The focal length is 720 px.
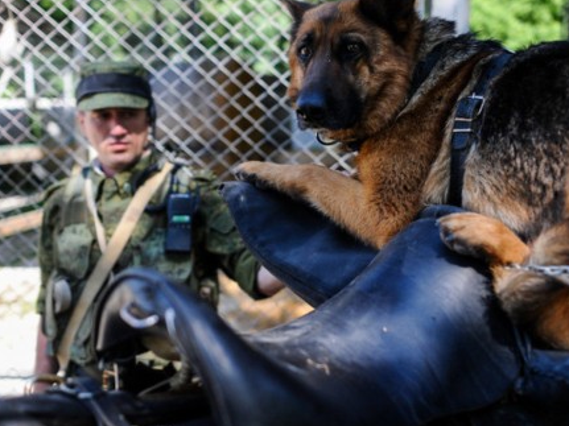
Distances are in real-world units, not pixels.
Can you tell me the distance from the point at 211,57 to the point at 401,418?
3846mm

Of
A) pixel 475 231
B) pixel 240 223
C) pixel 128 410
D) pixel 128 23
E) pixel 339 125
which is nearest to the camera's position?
pixel 128 410

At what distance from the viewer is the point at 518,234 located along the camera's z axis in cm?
187

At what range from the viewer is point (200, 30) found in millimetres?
6055

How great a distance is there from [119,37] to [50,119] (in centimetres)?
188

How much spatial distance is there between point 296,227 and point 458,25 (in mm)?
1877

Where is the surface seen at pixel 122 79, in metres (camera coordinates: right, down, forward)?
(-0.81, -0.67, 3.67)

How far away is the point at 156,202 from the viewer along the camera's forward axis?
3702mm

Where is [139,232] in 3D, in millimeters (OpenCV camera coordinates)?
(-726, 99, 3684)

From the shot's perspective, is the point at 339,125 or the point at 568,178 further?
the point at 339,125

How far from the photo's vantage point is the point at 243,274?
3535mm

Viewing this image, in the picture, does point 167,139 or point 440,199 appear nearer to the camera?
point 440,199

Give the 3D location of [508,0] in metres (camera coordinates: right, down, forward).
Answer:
(3.22, -3.05, 10.22)

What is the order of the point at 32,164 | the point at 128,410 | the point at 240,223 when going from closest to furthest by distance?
the point at 128,410 → the point at 240,223 → the point at 32,164

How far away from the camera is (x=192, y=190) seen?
3652mm

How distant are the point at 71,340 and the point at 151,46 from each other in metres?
1.98

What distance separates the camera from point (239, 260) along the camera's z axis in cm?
359

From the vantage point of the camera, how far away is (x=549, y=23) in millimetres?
10708

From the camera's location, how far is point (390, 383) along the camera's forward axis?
119 centimetres

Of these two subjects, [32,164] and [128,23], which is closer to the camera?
[128,23]

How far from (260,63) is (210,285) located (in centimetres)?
241

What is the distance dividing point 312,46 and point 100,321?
1.94 metres

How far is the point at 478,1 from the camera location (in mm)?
10488
